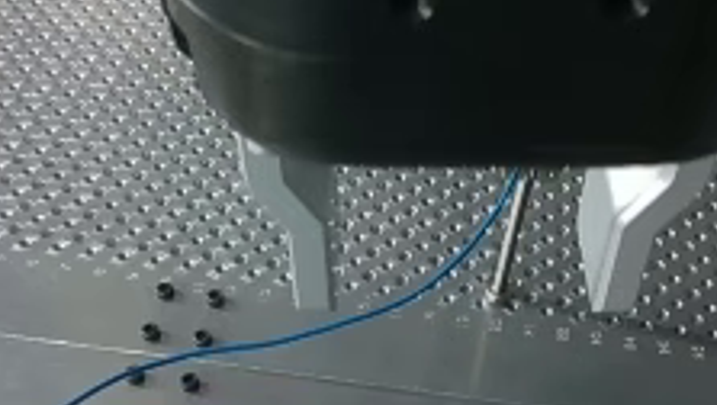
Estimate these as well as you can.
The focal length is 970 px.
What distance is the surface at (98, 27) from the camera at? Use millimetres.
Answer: 761 mm or so.
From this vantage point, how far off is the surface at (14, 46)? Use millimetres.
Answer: Depth: 739 mm.
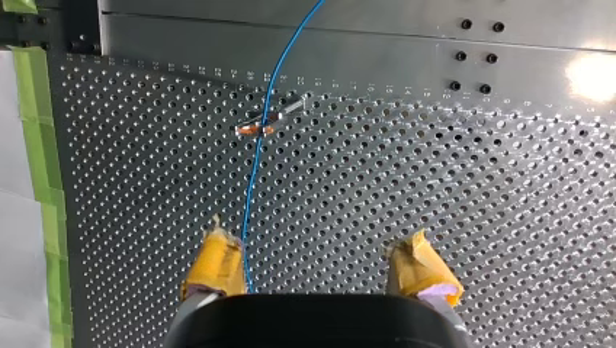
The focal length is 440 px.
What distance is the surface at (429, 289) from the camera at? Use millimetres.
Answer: 112 mm or so.
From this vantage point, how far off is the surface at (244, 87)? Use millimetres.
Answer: Depth: 512 mm.
